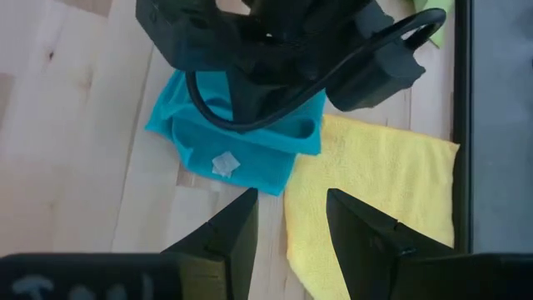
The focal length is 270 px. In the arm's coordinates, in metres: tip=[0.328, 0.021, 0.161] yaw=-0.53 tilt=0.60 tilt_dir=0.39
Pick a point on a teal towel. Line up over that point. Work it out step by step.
Teal towel: pixel (256, 155)
Going straight down, the gripper lands at: (210, 187)
Offset right in the image ≈ 0.045 m
Offset up in the image ≈ 0.034 m
Image right, in the arm's axes = (cos(yaw), sin(yaw)) = (cos(-0.53), sin(-0.53)) = (0.863, -0.506)
Image up, in the arm's axes = (-sin(yaw), cos(yaw)) = (0.506, 0.863)
Move = offset right × image right + offset up × image up = 0.045 × (0.863, -0.506) + 0.034 × (0.506, 0.863) = (0.056, 0.007) m
Target = tip + move = (0.328, 0.021) + (0.056, 0.007) = (0.384, 0.028) m
Distance to move = √(0.056² + 0.007²) = 0.056 m
Lined up already (within 0.02 m)? 0.056 ≥ 0.02, so no
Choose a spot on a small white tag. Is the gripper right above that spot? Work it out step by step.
Small white tag: pixel (226, 162)
Going straight down, the gripper lands at: (210, 187)
Offset right in the image ≈ 0.014 m
Offset up in the image ≈ 0.026 m
Image right, in the arm's axes = (cos(yaw), sin(yaw)) = (cos(-0.53), sin(-0.53)) = (0.863, -0.506)
Image up, in the arm's axes = (-sin(yaw), cos(yaw)) = (0.506, 0.863)
Move = offset right × image right + offset up × image up = 0.014 × (0.863, -0.506) + 0.026 × (0.506, 0.863) = (0.025, 0.015) m
Target = tip + move = (0.328, 0.021) + (0.025, 0.015) = (0.353, 0.036) m
Distance to move = √(0.025² + 0.015²) = 0.029 m
Lined up (within 0.02 m)? 0.029 ≥ 0.02, so no
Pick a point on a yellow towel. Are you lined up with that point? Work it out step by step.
Yellow towel: pixel (386, 163)
Going straight down, the gripper lands at: (210, 187)
Offset right in the image ≈ 0.236 m
Offset up in the image ≈ 0.032 m
Image right, in the arm's axes = (cos(yaw), sin(yaw)) = (cos(-0.53), sin(-0.53)) = (0.863, -0.506)
Image up, in the arm's axes = (-sin(yaw), cos(yaw)) = (0.506, 0.863)
Move = offset right × image right + offset up × image up = 0.236 × (0.863, -0.506) + 0.032 × (0.506, 0.863) = (0.220, -0.092) m
Target = tip + move = (0.328, 0.021) + (0.220, -0.092) = (0.548, -0.071) m
Distance to move = √(0.220² + (-0.092)²) = 0.238 m
Lined up (within 0.02 m)? 0.238 ≥ 0.02, so no
